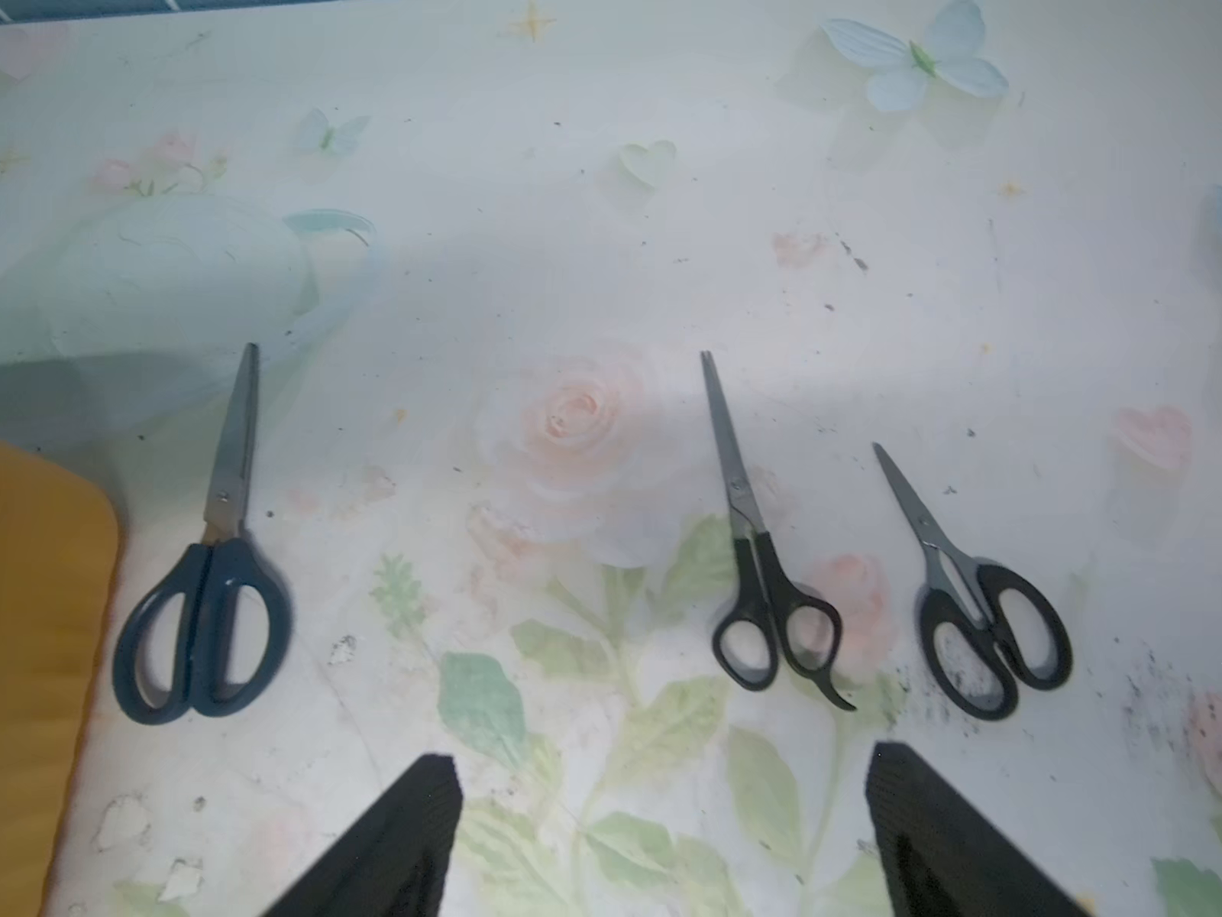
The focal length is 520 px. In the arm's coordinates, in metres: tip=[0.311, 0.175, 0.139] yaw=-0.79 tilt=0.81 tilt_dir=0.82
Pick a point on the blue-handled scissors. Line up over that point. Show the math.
Blue-handled scissors: at (217, 565)
Spot straight below the gripper: (661, 713)
Offset right in the picture ≈ -0.200 m
Offset up in the picture ≈ 0.056 m
Picture right, in the arm's axes = (cos(yaw), sin(yaw)) = (cos(-0.79), sin(-0.79)) = (0.704, -0.710)
Picture up, in the arm's axes = (-sin(yaw), cos(yaw)) = (0.710, 0.704)
Move = offset right * picture right + offset up * picture up = -0.200 * (0.704, -0.710) + 0.056 * (0.710, 0.704) = (-0.101, 0.181) m
New position = tip + move = (0.311, 0.175) + (-0.101, 0.181) = (0.210, 0.356) m
Distance to move = sqrt((-0.101)^2 + 0.181^2) = 0.207 m
Lined up before the move (within 0.02 m)? 0.207 >= 0.02, so no
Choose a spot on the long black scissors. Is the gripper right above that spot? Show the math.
Long black scissors: at (772, 597)
Spot straight below the gripper: (661, 713)
Offset right in the picture ≈ 0.049 m
Offset up in the picture ≈ 0.044 m
Picture right, in the arm's axes = (cos(yaw), sin(yaw)) = (cos(-0.79), sin(-0.79)) = (0.704, -0.710)
Picture up, in the arm's axes = (-sin(yaw), cos(yaw)) = (0.710, 0.704)
Move = offset right * picture right + offset up * picture up = 0.049 * (0.704, -0.710) + 0.044 * (0.710, 0.704) = (0.066, -0.004) m
New position = tip + move = (0.311, 0.175) + (0.066, -0.004) = (0.377, 0.171) m
Distance to move = sqrt(0.066^2 + (-0.004)^2) = 0.066 m
Lined up (within 0.02 m)? 0.066 >= 0.02, so no
